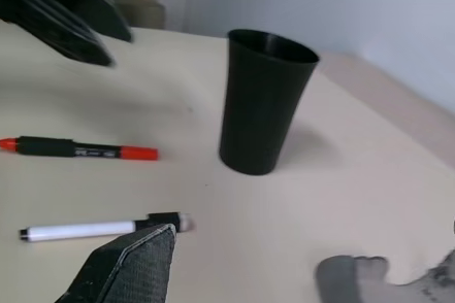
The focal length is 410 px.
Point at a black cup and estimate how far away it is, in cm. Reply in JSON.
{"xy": [255, 114], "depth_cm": 33.4}
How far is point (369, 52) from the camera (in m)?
0.843
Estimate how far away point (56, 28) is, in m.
0.263
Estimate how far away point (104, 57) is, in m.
0.294
